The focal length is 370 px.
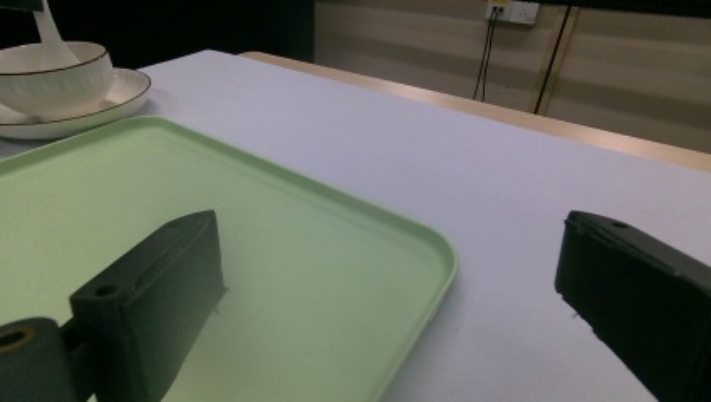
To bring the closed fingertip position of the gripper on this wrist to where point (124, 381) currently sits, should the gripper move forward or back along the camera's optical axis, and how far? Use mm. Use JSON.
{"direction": "back", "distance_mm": 52}

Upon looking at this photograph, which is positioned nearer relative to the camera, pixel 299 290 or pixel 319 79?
pixel 299 290

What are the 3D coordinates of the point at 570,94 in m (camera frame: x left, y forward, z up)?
(-0.769, 1.289, 0.378)

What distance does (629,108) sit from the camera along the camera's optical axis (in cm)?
121.4

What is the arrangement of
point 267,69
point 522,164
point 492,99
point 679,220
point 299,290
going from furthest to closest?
1. point 492,99
2. point 267,69
3. point 522,164
4. point 679,220
5. point 299,290

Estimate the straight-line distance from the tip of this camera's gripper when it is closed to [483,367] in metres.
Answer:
0.117

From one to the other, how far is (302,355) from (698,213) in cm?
31.3

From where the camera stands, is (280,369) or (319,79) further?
(319,79)

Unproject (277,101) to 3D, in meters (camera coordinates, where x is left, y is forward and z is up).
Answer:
(0.097, 0.457, 0.125)

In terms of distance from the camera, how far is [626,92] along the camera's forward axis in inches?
47.19

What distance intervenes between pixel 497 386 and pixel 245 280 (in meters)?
0.150

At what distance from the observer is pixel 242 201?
0.286m

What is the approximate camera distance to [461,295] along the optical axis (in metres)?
0.217

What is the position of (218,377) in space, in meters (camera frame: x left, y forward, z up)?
(0.066, 0.175, -0.086)

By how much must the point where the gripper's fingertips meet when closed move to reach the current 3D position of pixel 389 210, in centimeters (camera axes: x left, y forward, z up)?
(-1.6, 15.0, 0.0)

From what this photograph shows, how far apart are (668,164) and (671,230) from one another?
112 millimetres

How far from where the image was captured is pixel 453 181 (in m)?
0.314

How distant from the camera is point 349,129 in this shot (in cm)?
39.4

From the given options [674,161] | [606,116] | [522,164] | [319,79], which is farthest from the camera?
[606,116]

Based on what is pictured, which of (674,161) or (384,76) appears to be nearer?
(674,161)

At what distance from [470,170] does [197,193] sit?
23.6cm

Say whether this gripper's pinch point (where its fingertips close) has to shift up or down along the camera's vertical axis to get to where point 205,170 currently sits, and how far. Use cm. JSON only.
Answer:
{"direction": "up", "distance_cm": 3.4}

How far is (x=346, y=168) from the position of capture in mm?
332

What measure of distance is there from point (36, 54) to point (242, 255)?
0.384m

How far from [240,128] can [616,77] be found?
4.297 feet

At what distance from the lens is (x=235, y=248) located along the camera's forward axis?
24.6 centimetres

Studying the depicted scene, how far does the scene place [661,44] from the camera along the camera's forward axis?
3.591ft
